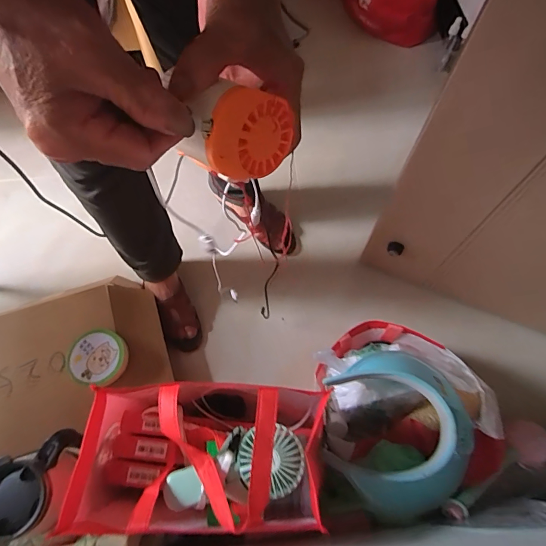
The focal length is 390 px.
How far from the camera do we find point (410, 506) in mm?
579

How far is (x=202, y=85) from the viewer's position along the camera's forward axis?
21.4 centimetres

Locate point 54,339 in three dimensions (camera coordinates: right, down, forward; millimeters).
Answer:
(-399, 121, 705)

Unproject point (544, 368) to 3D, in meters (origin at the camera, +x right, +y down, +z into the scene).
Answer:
(0.546, 0.192, 0.775)

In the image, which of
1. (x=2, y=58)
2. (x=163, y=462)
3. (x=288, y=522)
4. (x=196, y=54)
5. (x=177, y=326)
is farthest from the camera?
(x=177, y=326)

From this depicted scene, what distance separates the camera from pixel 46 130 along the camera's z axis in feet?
0.544

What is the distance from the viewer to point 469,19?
100.9cm

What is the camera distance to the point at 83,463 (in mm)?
454

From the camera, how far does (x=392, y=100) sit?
1.120 metres

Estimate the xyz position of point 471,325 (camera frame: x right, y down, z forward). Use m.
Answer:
(0.413, 0.109, 0.800)

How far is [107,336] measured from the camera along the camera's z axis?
67.8cm

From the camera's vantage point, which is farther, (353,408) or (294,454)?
(353,408)

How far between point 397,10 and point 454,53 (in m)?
0.198

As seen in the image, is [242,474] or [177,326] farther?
[177,326]

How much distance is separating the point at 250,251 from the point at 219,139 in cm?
65.2

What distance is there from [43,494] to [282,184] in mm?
688

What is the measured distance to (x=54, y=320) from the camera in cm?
71.5

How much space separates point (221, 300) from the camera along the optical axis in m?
0.833

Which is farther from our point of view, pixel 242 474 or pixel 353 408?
pixel 353 408

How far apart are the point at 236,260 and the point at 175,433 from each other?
46.5 cm

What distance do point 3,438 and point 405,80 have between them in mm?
1275

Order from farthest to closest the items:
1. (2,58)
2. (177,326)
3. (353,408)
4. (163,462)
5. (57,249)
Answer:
(57,249) → (177,326) → (353,408) → (163,462) → (2,58)

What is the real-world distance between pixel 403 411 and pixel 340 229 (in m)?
0.404
